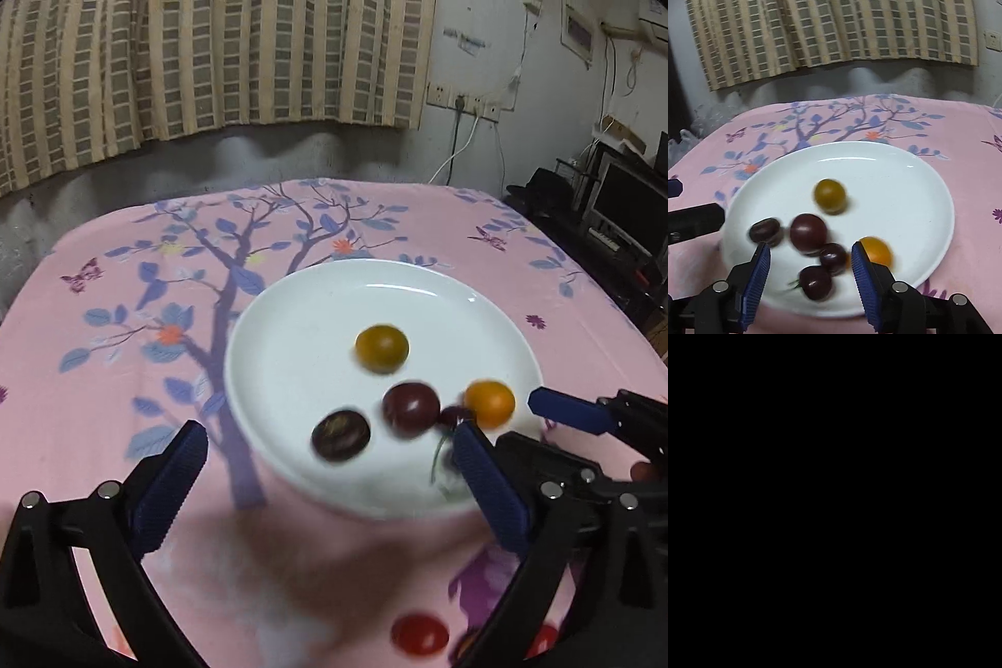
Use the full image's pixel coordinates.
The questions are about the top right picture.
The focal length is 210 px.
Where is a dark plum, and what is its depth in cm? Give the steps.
Location: (809, 234)
Opposite edges: (794, 219), (821, 247)
Span in the image = √((821 - 794)² + (247 - 219)²) = 39 px
Physical span ≈ 3.6 cm
Distance from the camera = focal length × physical span / span in the image = 210 × 3.6 / 39 = 19.4 cm
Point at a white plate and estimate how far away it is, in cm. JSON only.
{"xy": [923, 180], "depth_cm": 22.6}
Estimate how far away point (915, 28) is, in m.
0.575
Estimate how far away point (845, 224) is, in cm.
22.5
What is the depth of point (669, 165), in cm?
102.3
